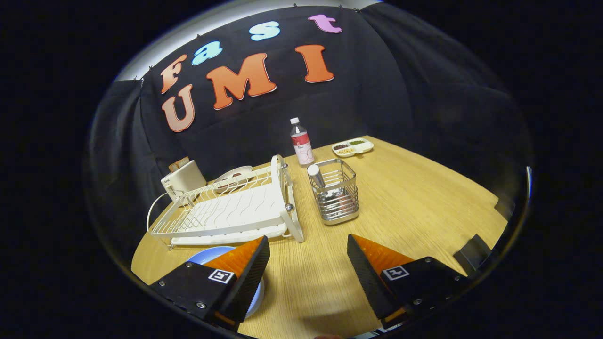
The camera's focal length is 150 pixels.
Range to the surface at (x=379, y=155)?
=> Close to 49.6 centimetres.
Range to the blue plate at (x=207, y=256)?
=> Close to 21.8 centimetres.
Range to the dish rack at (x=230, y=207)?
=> Close to 40.9 centimetres.
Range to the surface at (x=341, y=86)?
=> Close to 65.7 centimetres.
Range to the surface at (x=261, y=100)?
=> Close to 66.6 centimetres.
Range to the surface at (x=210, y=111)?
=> Close to 65.4 centimetres.
